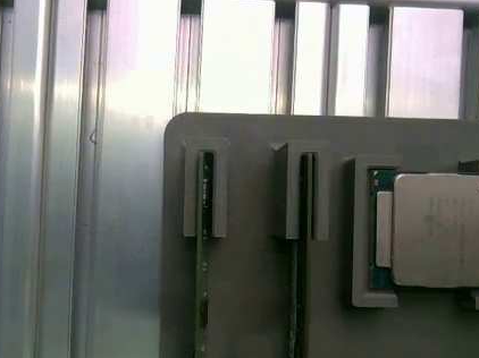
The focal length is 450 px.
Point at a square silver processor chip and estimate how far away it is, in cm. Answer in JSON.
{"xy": [443, 210], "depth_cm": 16.6}
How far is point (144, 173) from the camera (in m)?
0.186
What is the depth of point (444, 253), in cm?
16.6
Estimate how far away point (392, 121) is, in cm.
18.1
